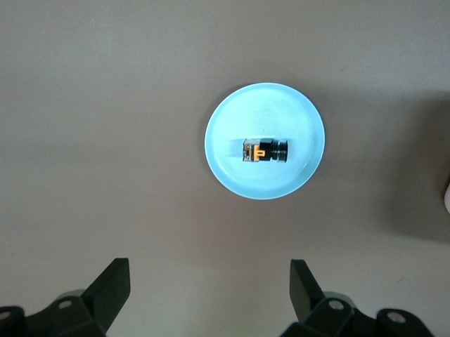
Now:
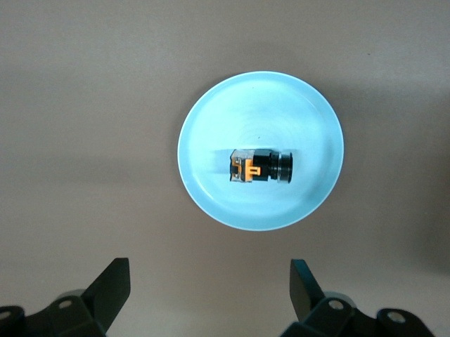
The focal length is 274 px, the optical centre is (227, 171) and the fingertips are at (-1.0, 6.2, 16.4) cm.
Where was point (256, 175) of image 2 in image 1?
[261, 157]
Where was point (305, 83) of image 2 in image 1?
[296, 91]
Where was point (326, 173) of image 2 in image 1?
[312, 155]
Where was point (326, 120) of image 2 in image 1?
[312, 117]
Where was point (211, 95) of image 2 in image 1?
[229, 100]
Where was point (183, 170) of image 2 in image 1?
[208, 154]
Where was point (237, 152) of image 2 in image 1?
[247, 140]
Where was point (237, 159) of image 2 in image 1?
[248, 145]
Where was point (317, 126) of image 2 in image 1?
[305, 121]
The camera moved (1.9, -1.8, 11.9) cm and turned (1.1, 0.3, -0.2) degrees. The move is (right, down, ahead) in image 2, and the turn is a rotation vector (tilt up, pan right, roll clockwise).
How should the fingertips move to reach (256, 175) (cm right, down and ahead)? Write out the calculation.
In image 1: (261, 157)
Lens distortion: small
With the camera's turn undone = (261, 157) rotated by (-1.1, -0.3, 0.2) degrees = (260, 162)
Parallax in y = 162 - 175 = -13 px
Pixels from centre = 162 - 171 = -9 px
Depth = (focal length * move down - pixels from centre * move ahead) / parallax = (274 * (-1.8) - (-9) * 11.9) / (-13) = (-493.2 - (-107.1)) / (-13) = -386.1 / (-13) = 29.7 cm
Right of the camera = (x - centre x) * depth / focal length = (256 - 227) * 29.7 / 274 = 3.1 cm
Down from the camera = (y - centre y) * depth / focal length = (175 - 171) * 29.7 / 274 = 0.4 cm
From the fingertips = (right, down, depth) - fingertips = (3.1, 0.4, 29.7) - (-1.0, 6.2, 16.4) = (4.1, -5.8, 13.3) cm
Between the fingers? no
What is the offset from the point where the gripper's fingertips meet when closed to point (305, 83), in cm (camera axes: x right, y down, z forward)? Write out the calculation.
In image 1: (296, 91)
Lens distortion: small
With the camera's turn undone = (296, 91) rotated by (-1.1, -0.3, 0.2) degrees = (294, 97)
Parallax in y = 97 - 83 = 14 px
Pixels from centre = 97 - 171 = -74 px
Depth = (focal length * move down - pixels from centre * move ahead) / parallax = (274 * (-1.8) - (-74) * 11.9) / 14 = (-493.2 - (-880.6)) / 14 = 387.4 / 14 = 27.7 cm
Right of the camera: about 8.0 cm
Down from the camera: about -9.0 cm
From the fingertips = (right, down, depth) - fingertips = (8.0, -9.0, 27.7) - (-1.0, 6.2, 16.4) = (9.0, -15.2, 11.3) cm
Between the fingers? no
